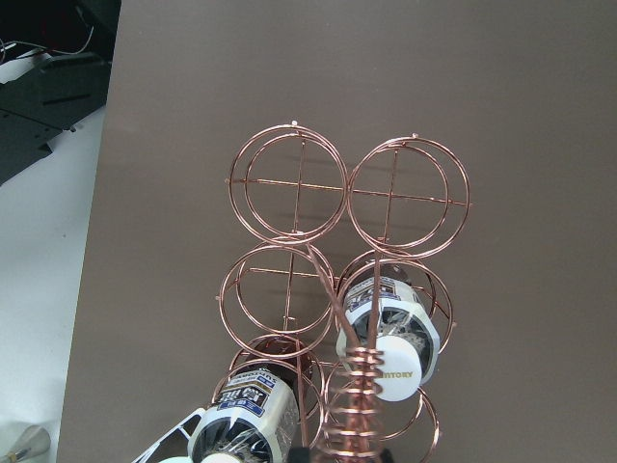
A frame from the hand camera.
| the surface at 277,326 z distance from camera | 18.8 inches |
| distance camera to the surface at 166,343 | 19.1 inches |
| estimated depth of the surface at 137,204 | 19.1 inches |
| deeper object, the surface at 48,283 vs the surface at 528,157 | the surface at 48,283 |
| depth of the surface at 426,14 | 18.2 inches |
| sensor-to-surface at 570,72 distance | 17.8 inches |
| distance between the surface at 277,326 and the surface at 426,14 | 14.2 inches |
